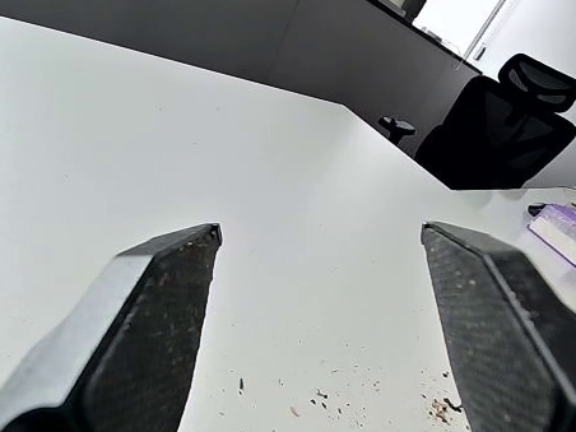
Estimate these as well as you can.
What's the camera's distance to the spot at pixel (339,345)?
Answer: Roughly 224 millimetres from the viewpoint.
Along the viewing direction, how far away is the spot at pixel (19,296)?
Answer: 169 millimetres, roughly.
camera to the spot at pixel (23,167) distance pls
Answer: Close to 232 millimetres.
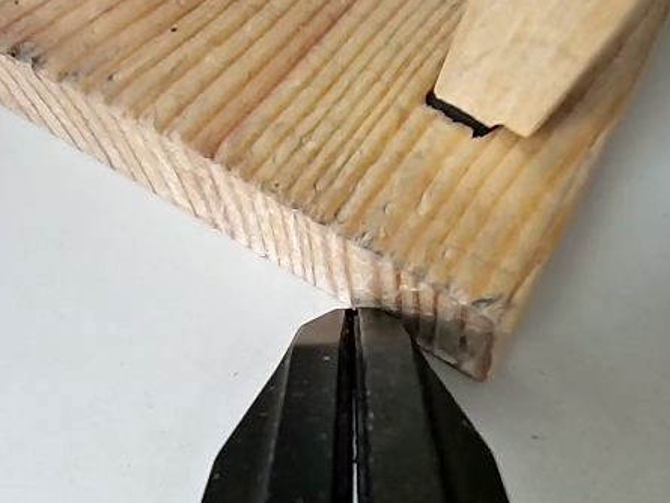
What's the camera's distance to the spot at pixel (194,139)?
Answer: Roughly 98 millimetres from the viewpoint.
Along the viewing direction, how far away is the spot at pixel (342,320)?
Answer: 83 millimetres, roughly.
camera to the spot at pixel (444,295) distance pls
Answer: Close to 81 millimetres.
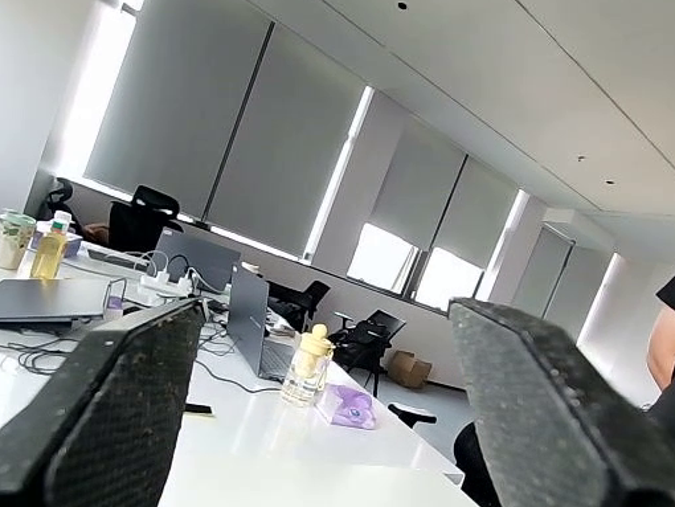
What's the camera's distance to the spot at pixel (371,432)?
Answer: Roughly 897 millimetres from the viewpoint.
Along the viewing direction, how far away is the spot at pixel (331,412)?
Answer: 859 millimetres, roughly.
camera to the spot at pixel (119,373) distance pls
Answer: Close to 61 millimetres.
